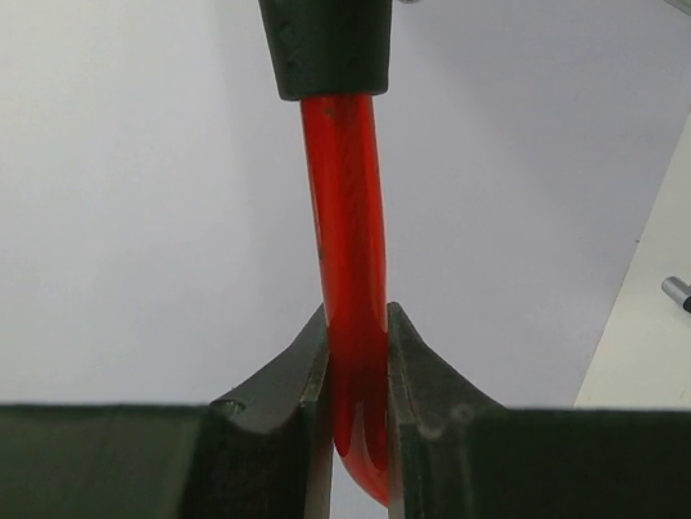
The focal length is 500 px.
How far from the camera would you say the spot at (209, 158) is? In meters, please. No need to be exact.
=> 0.62 meters
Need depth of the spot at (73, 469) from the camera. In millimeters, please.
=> 33 millimeters
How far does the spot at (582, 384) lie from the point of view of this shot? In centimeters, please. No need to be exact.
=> 64 centimeters
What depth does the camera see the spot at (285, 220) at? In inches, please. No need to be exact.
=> 24 inches
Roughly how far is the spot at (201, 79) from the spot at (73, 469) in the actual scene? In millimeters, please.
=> 659 millimeters
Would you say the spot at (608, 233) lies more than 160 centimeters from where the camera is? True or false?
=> false
